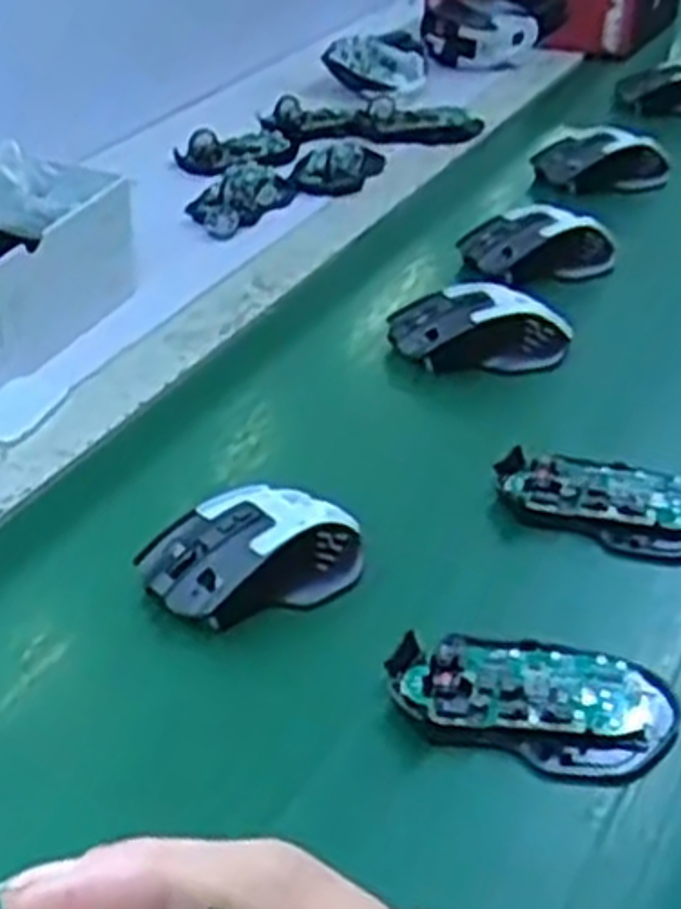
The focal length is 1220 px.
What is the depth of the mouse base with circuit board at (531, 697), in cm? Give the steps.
Edges: (383, 669), (679, 729)
Real span ≈ 12.5 cm
Apparent span = √((679 − 383)² + (729 − 669)²) = 302 px
Distance = focal length × real span ÷ apparent span = 1220 × 12.5 ÷ 302 = 50.5 cm
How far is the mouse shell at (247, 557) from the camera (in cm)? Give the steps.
Edges: (139, 574), (359, 523)
Real span ≈ 10.6 cm
Apparent span = √((359 − 139)² + (574 − 523)²) = 226 px
Distance = focal length × real span ÷ apparent span = 1220 × 10.6 ÷ 226 = 57.2 cm
